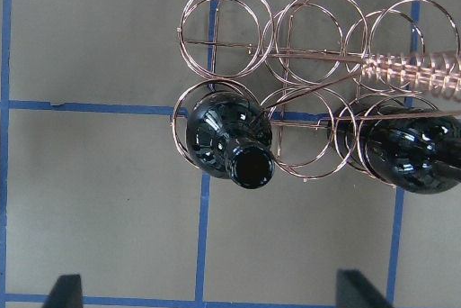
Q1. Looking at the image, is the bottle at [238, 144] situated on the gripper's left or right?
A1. Hmm, right.

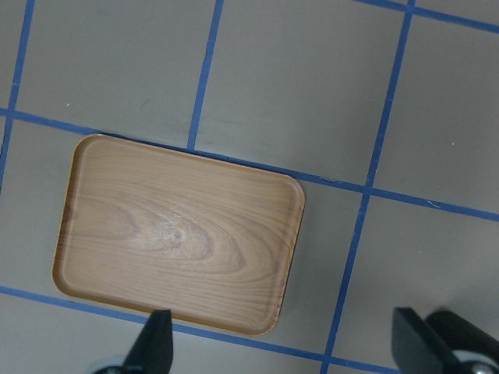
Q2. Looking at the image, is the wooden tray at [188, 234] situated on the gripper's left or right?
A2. Hmm, left.

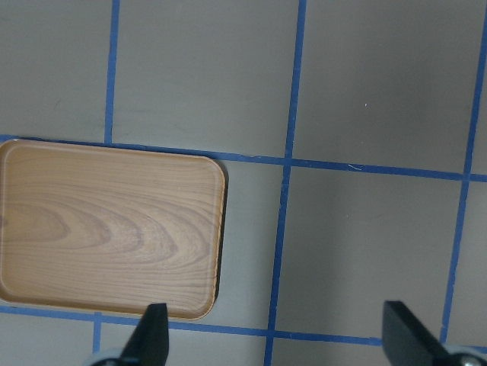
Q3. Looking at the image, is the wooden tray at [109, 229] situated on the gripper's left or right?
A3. Hmm, left.

